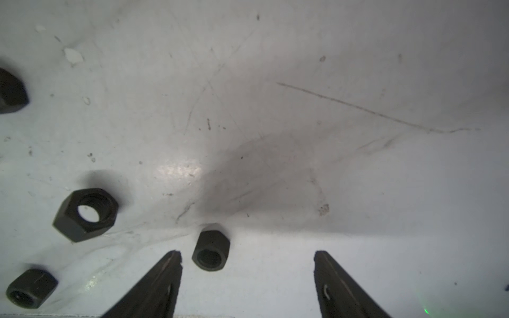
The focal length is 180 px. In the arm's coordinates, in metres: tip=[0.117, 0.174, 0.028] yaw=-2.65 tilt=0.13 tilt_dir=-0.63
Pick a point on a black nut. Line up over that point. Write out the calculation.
Black nut: pixel (211, 248)
Spot straight below the gripper: (250, 233)
Error right in the image ~ -0.023 m
Error up in the image ~ -0.001 m
Image right, in the arm's axes = (cos(yaw), sin(yaw)) = (cos(-2.65), sin(-2.65)) = (-0.882, -0.472)
Image up, in the arm's axes = (-sin(yaw), cos(yaw)) = (0.472, -0.882)
Move = error right * image right + error up * image up = -0.023 * (-0.882, -0.472) + (-0.001) * (0.472, -0.882) = (0.020, 0.012) m
Goal = tip + move = (0.117, 0.174) + (0.020, 0.012) = (0.137, 0.186) m
Distance to move = sqrt(0.020**2 + 0.012**2) = 0.023 m
Lined up before moving (within 0.02 m)? 0.023 >= 0.02, so no
